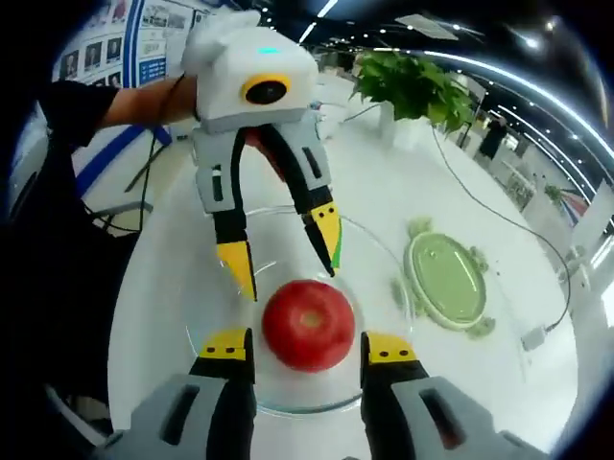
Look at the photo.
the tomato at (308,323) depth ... 12 centimetres
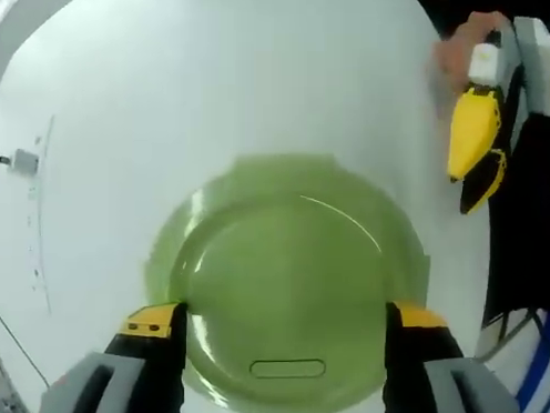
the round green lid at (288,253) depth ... 13 centimetres
